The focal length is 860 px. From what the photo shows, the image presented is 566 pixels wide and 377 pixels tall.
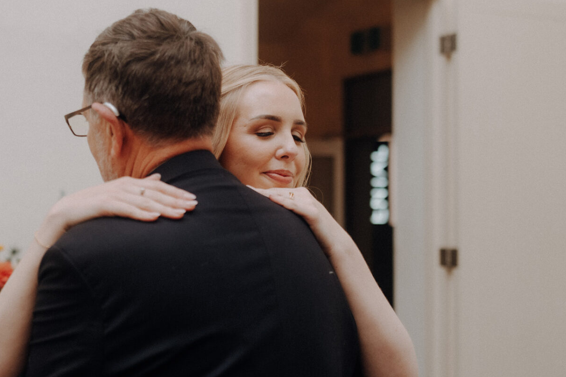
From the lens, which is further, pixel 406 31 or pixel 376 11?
pixel 376 11

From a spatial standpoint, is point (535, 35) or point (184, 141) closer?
point (184, 141)

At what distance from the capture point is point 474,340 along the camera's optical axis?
4160 millimetres

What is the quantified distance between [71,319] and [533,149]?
3.72m

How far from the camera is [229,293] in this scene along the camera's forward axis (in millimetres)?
1060

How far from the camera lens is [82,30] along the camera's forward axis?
3.37 metres

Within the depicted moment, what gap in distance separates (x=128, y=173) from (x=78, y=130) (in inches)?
5.9

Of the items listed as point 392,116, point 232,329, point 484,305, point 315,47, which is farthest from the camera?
point 315,47

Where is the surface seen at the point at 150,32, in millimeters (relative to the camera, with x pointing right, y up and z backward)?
(-176, 207, -1139)

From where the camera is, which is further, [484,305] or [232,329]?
[484,305]

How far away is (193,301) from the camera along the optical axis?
1.04 metres

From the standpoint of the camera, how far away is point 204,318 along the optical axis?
1.04m

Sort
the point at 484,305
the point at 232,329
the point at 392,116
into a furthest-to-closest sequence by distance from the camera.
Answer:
the point at 392,116, the point at 484,305, the point at 232,329

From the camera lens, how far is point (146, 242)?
1035 millimetres

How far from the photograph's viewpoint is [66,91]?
333 cm

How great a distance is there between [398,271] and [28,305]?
3.50 m

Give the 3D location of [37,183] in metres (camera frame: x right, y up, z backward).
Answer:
(-0.94, 0.02, -3.25)

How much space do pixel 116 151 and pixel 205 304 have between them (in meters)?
0.28

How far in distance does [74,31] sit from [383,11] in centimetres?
429

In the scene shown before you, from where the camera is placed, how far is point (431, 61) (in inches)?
170

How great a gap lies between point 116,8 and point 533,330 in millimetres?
2547

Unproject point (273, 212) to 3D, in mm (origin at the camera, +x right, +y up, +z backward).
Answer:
(-14, -33, -1177)

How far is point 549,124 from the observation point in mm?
4434
